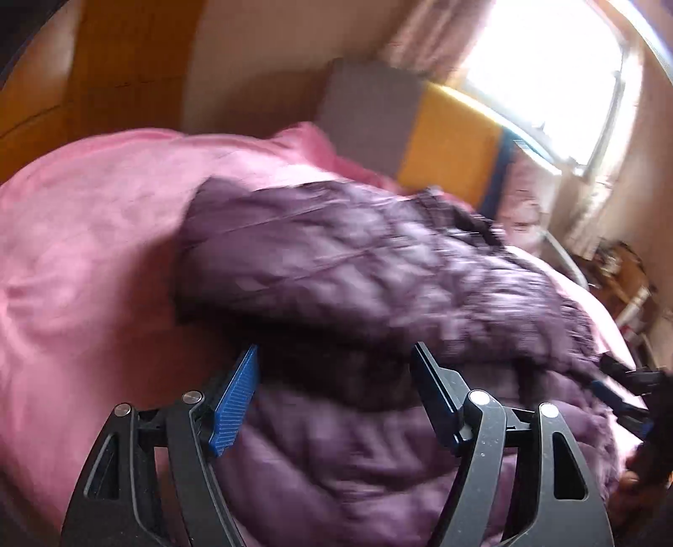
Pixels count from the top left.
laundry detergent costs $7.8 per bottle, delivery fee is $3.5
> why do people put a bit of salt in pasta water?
Salt seasons the pasta as it cooks.
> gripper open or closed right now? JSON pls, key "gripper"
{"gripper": "open"}
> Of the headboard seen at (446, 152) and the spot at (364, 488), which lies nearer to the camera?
the spot at (364, 488)
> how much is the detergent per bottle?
The detergent is $7.8 per bottle.
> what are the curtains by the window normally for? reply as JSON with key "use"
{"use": "blocking light and giving privacy"}
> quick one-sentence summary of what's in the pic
A gripper's two black fingers are in front of a bunched-up purple quilted item on pink bedding, with grey, yellow and blue padded panels and a bright window behind.
